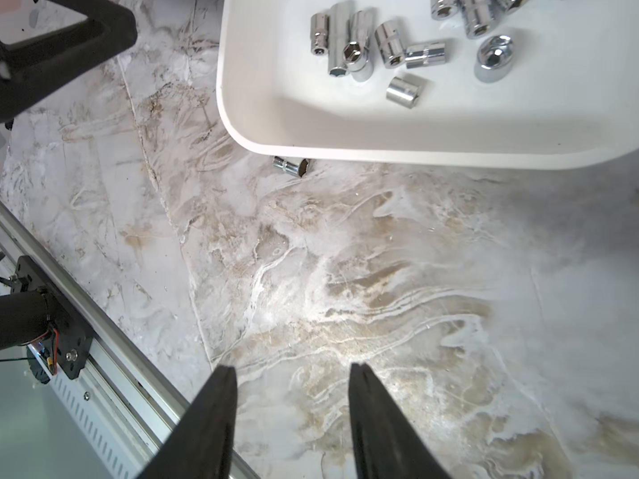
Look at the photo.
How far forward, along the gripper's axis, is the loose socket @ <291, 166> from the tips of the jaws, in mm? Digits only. 175
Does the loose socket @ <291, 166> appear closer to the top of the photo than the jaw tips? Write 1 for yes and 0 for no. 1
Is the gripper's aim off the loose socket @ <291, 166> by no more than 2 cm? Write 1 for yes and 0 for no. 1
